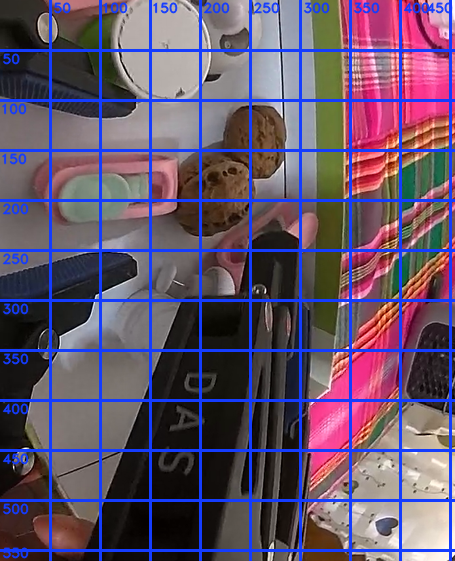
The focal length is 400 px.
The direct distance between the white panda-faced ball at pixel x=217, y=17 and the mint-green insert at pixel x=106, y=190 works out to 7.0 cm.
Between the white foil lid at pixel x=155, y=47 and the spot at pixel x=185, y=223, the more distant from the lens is the spot at pixel x=185, y=223.
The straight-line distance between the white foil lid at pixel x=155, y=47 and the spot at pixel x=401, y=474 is 91.0 cm.
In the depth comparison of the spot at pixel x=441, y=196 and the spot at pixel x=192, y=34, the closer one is the spot at pixel x=192, y=34.
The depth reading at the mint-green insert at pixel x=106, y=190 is 11.1 cm.
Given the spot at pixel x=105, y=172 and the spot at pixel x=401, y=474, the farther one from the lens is the spot at pixel x=401, y=474.
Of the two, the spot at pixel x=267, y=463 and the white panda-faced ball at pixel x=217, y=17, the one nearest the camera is the spot at pixel x=267, y=463.
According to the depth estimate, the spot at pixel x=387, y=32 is 21.7 cm from the camera.
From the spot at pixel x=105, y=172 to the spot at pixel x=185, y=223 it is 3.8 cm.
